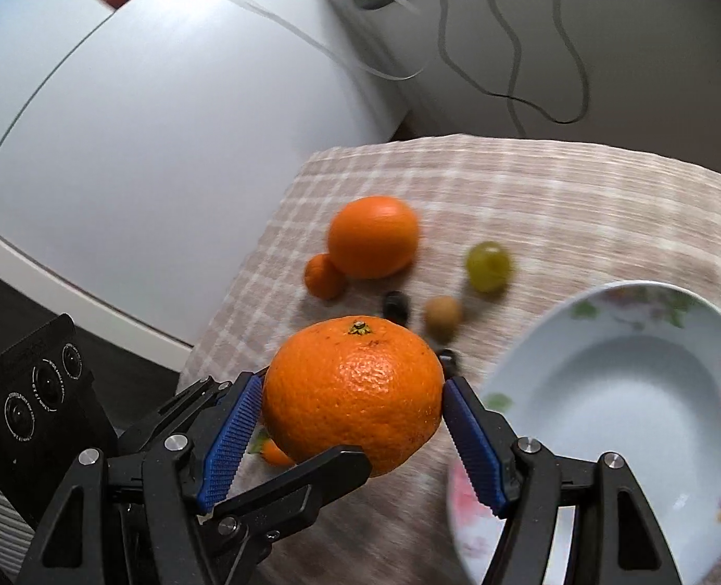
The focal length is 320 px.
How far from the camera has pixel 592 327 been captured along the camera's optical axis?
0.136 meters

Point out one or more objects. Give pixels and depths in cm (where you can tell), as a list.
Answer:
- small mandarin (324, 276): 26.9 cm
- dark fruit (394, 303): 22.3 cm
- green grape (488, 267): 19.0 cm
- large orange (354, 393): 10.2 cm
- white floral bowl (622, 416)
- brown fruit (443, 312): 19.9 cm

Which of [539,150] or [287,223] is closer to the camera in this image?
[539,150]

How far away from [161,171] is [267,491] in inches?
15.70

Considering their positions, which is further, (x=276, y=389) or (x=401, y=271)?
(x=401, y=271)

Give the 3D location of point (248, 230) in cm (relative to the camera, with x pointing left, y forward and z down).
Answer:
(16.3, 44.1, -9.1)

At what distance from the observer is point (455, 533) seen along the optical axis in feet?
0.374

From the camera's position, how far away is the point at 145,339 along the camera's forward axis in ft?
1.165

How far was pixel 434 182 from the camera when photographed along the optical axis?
0.285 m

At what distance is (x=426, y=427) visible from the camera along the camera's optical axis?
0.109 m

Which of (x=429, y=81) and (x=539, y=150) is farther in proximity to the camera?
(x=429, y=81)

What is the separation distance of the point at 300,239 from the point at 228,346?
0.486 feet

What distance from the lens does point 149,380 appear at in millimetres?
368

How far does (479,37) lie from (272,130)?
36.1cm

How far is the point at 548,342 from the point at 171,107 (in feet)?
1.521

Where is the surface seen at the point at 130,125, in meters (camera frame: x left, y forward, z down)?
(0.281, 0.280, -0.210)

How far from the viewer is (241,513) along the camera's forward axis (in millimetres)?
75

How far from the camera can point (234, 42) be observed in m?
0.336
